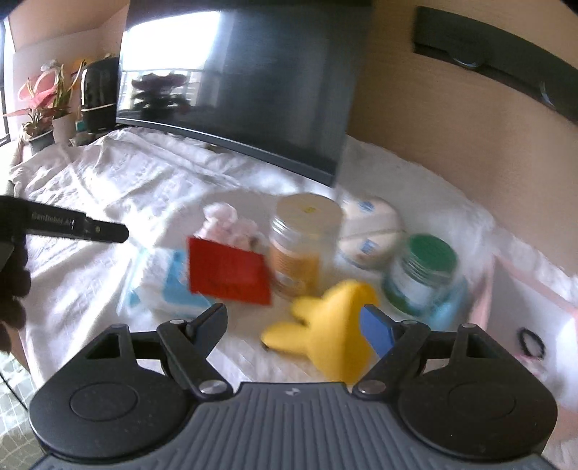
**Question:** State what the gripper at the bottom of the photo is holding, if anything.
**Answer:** Nothing

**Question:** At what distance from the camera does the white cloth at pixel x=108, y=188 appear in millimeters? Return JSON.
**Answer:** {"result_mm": 414}

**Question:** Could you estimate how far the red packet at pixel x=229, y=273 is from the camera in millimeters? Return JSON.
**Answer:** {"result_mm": 277}

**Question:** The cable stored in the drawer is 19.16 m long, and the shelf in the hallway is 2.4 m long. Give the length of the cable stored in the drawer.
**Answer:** 19.16 m

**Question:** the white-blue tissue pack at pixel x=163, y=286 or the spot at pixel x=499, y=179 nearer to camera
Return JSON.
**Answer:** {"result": "white-blue tissue pack at pixel x=163, y=286"}

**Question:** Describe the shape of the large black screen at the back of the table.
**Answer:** It is a flat rectangle.

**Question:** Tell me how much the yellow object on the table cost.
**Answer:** Can't tell from the photo

